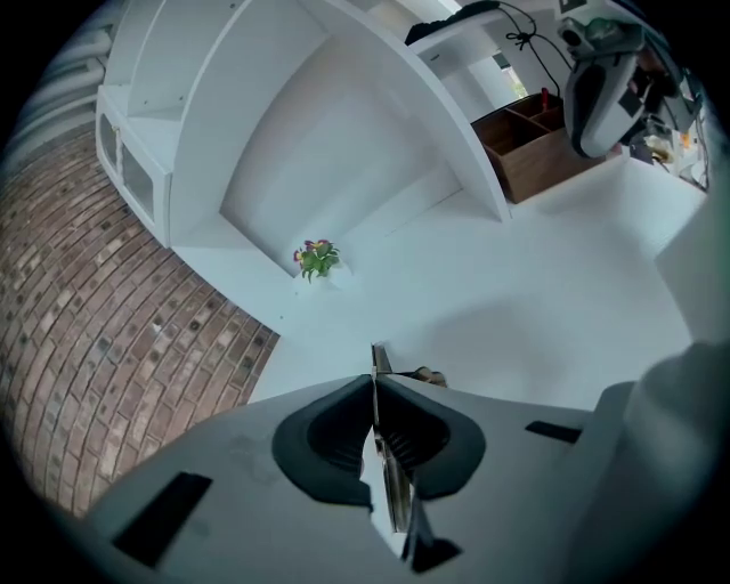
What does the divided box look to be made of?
Brown wood.
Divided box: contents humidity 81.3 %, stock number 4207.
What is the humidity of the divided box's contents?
81.3 %
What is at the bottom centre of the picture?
It is a gripper with dark fingertips.
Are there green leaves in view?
Yes, there are.
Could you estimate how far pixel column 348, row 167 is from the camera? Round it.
roughly 45 cm
